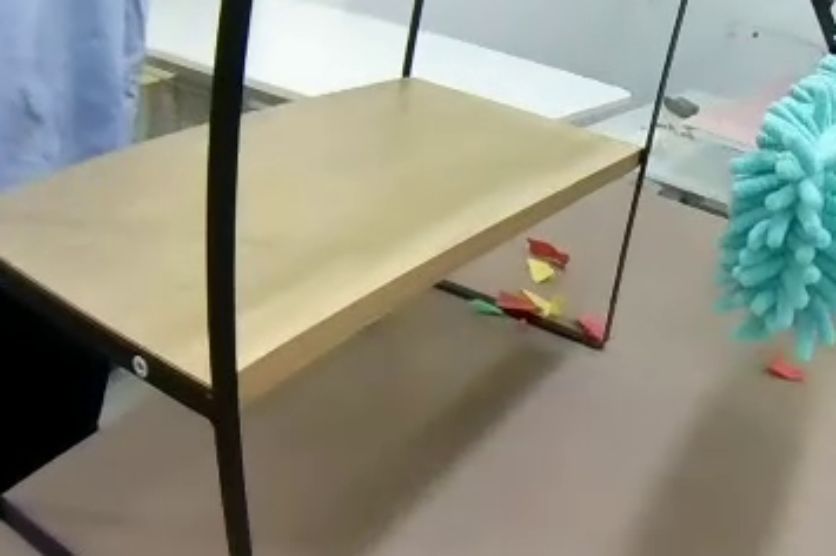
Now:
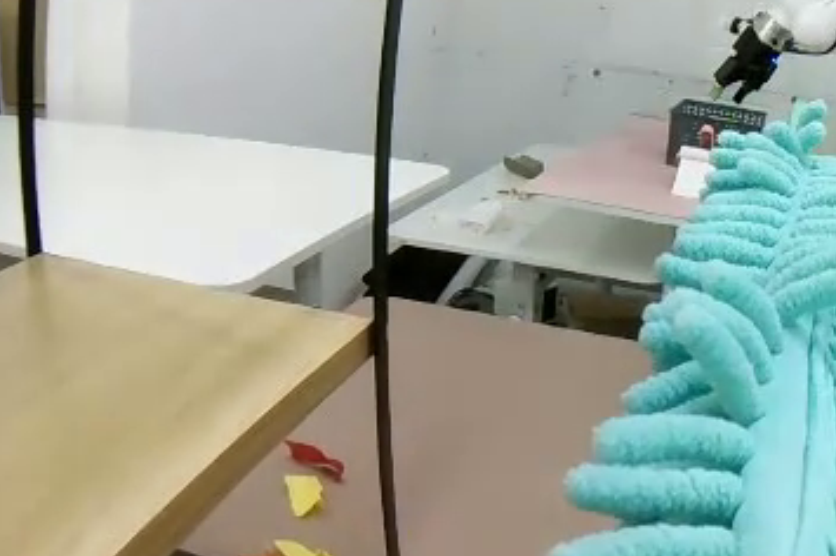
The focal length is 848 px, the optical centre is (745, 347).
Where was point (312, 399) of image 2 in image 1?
[614, 174]
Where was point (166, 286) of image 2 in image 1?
[511, 108]
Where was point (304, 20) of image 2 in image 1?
out of view
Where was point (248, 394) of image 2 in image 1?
[587, 161]
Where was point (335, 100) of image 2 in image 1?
[521, 19]
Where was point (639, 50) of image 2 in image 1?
[798, 20]
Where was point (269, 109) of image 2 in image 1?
[464, 17]
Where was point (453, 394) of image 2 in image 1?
[639, 238]
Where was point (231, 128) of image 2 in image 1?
[431, 27]
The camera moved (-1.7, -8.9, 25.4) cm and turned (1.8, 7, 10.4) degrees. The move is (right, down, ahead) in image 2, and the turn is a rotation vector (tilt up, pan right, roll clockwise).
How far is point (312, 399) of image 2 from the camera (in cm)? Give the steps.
In image 1: (614, 174)
Lens distortion: too large to triangulate
Estimated depth ≈ 26.2 cm
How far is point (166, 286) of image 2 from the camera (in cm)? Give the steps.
In image 1: (511, 108)
Lens distortion: too large to triangulate
Estimated depth ≈ 30.3 cm
